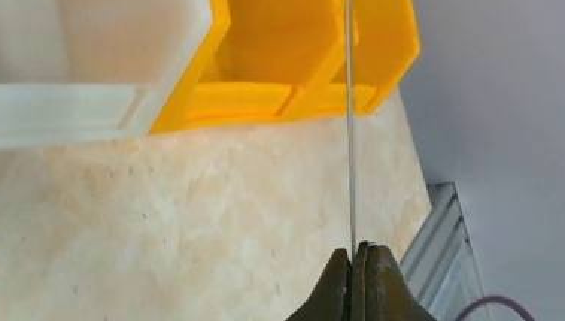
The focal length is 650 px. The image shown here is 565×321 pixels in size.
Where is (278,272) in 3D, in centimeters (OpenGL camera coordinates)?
(-0.2, -7.3, -42.5)

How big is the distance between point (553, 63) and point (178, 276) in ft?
1.476

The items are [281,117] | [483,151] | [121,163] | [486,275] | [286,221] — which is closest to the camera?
[121,163]

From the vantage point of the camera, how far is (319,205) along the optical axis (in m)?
0.479

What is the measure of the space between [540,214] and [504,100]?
13.7cm

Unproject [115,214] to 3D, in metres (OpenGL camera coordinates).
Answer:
(-0.079, -0.026, -0.323)

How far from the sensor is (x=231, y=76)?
1.332 ft

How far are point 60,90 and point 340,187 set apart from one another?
0.958 ft

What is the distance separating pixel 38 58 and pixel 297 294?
23.0 cm

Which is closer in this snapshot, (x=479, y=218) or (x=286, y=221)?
(x=286, y=221)

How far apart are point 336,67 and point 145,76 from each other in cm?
14.0

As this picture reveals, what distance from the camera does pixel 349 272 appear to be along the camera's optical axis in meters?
0.126

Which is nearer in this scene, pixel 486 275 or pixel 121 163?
pixel 121 163

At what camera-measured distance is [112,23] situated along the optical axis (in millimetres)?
293

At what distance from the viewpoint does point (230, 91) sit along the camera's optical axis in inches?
13.10

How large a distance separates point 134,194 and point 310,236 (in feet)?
0.546

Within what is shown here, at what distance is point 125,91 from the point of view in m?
0.277

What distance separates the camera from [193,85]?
0.298m

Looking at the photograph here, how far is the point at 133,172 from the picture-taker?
1.102 feet

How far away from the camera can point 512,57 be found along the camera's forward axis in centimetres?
63.5

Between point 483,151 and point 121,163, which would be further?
point 483,151

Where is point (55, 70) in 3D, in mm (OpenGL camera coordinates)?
(-101, 40, -306)

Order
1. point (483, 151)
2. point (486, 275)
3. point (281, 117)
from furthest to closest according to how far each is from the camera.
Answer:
point (486, 275)
point (483, 151)
point (281, 117)
